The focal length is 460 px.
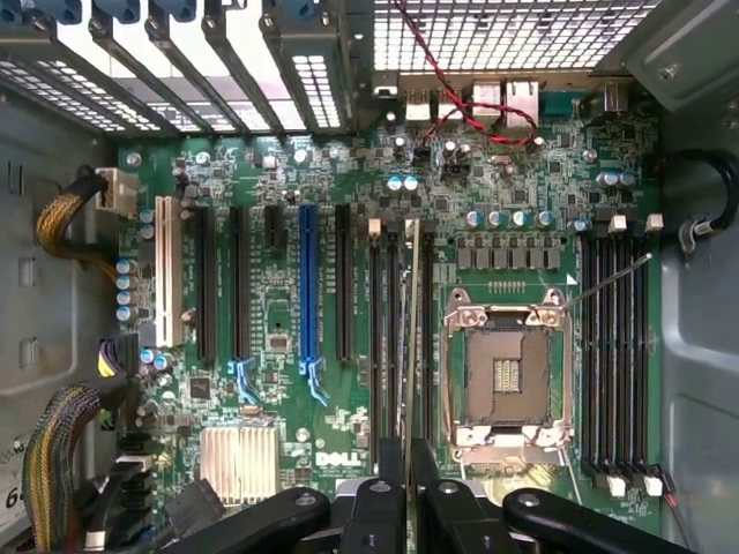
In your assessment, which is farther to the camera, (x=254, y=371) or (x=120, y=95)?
(x=254, y=371)

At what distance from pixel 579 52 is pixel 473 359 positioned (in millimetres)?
168

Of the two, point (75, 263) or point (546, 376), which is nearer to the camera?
point (75, 263)

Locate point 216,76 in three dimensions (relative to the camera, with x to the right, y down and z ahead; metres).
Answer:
(-0.066, -0.089, 0.195)

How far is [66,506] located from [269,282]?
143mm

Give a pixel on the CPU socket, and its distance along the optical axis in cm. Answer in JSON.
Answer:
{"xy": [508, 371], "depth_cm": 26.8}

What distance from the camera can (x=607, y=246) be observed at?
263 millimetres

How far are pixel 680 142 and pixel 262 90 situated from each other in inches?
8.85

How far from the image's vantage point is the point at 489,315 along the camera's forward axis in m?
0.27

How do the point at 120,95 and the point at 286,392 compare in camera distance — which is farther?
the point at 286,392

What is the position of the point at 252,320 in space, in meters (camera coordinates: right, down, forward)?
(-0.069, 0.023, 0.272)

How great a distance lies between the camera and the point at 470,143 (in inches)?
10.55

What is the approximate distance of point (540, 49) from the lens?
0.21m

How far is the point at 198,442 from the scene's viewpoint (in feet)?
0.90

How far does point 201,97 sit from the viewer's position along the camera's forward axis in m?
0.22

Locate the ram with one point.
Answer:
[412, 345]

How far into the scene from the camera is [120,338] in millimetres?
256

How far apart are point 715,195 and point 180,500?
30.4cm

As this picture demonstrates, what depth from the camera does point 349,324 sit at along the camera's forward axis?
264 millimetres
